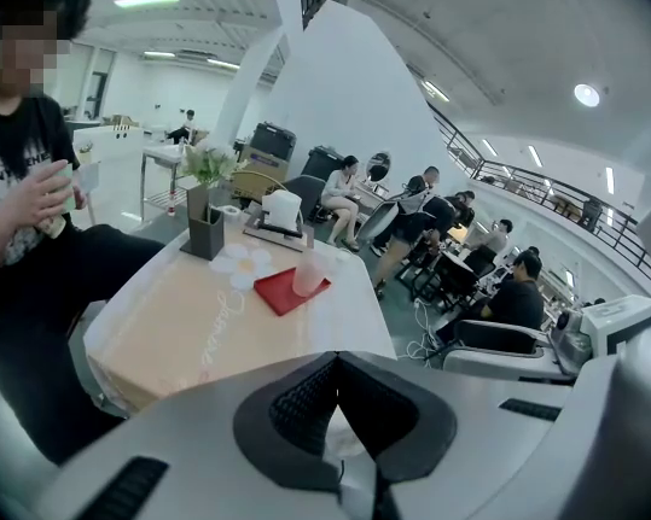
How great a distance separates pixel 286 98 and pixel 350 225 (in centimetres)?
223.6

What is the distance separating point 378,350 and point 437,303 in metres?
2.496

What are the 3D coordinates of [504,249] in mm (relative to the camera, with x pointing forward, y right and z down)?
(2079, 2722, -183)

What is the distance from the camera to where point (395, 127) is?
2.770 m

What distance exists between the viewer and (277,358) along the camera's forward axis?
29.4 cm

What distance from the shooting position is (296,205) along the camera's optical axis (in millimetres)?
571

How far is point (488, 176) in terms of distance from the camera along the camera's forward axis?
4.189 meters

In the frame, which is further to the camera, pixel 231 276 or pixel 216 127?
pixel 216 127

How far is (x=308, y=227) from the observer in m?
0.718

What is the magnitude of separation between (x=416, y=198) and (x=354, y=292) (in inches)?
49.39

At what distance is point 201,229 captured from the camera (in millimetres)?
361

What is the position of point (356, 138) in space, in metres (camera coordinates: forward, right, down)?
(2.765, 0.518, -2.097)

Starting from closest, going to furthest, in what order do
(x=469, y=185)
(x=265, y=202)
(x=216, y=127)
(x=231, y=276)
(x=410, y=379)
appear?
(x=410, y=379) → (x=231, y=276) → (x=265, y=202) → (x=216, y=127) → (x=469, y=185)

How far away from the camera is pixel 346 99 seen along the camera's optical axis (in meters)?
2.369

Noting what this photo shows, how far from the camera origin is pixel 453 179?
355.9 cm

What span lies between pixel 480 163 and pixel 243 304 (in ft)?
23.389

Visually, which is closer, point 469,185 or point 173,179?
point 173,179

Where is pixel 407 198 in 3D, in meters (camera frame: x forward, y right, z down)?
(1.418, 0.691, -0.527)

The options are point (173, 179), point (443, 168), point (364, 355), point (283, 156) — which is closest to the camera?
point (364, 355)

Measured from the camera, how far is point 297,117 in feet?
7.911

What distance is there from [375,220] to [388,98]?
2659 mm

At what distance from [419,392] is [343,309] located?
1.397 ft

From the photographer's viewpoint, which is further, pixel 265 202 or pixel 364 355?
pixel 265 202
